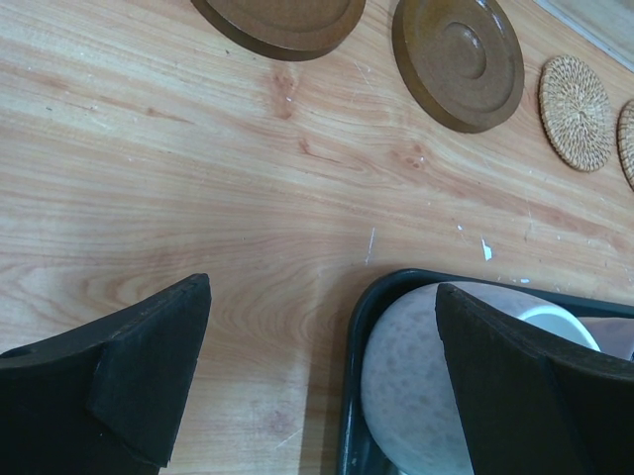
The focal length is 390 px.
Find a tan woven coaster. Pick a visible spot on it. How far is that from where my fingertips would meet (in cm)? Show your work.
Where the fingertips would meet: pixel (321, 289), depth ≈ 14.9 cm
Tan woven coaster: pixel (573, 96), depth ≈ 31.5 cm
Forward = object depth - fingertip depth = 31.5 - 14.9 = 16.6 cm
Right of the fingertips ≈ 20.7 cm
Down from the fingertips ≈ -13.8 cm
Distance = sqrt(forward^2 + right^2 + down^2) = sqrt(16.6^2 + 20.7^2 + (-13.8)^2) = 29.9 cm
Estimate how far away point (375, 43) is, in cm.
23.7
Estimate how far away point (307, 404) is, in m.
0.193
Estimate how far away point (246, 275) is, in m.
0.186
